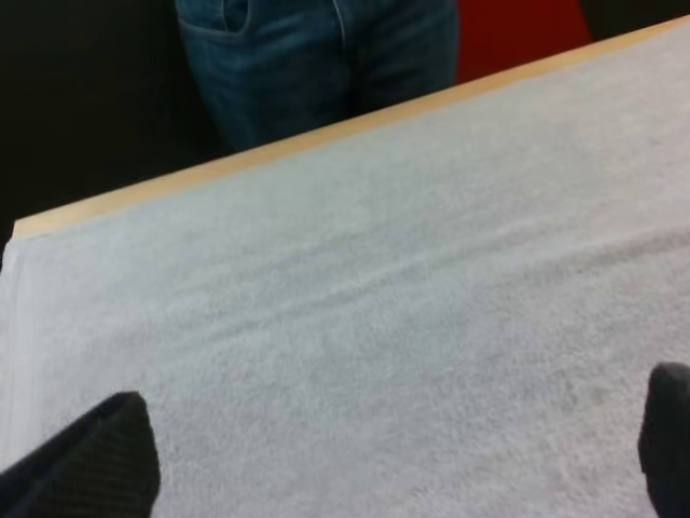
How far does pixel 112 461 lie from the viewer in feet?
0.280

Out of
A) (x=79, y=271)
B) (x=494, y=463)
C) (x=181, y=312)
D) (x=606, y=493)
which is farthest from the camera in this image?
(x=79, y=271)

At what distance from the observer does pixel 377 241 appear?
606 mm

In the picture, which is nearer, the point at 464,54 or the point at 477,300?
the point at 477,300

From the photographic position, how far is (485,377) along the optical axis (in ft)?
1.531

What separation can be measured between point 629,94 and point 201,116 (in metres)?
0.654

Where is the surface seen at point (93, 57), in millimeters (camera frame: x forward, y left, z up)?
(991, 397, 319)

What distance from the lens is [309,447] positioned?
0.448 metres

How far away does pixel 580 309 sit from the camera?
1.636ft

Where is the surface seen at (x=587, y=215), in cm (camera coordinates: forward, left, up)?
(58.1, -20.1, 4.9)

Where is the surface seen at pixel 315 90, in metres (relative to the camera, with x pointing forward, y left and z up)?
(0.816, 0.053, 0.224)

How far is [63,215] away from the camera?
2.440 ft

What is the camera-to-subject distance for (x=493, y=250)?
567 millimetres

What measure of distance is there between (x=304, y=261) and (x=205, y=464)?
0.213 m

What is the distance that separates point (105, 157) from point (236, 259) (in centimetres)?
56.2

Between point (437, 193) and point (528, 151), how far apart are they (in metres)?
0.110

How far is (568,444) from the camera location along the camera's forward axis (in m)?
0.416

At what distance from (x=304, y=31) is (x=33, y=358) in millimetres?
457

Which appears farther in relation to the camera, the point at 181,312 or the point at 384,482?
the point at 181,312

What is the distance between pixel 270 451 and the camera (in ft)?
1.482

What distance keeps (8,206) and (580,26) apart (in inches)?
40.11

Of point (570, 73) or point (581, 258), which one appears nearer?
point (581, 258)

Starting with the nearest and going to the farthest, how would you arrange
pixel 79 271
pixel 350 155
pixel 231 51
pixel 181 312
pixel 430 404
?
1. pixel 430 404
2. pixel 181 312
3. pixel 79 271
4. pixel 350 155
5. pixel 231 51
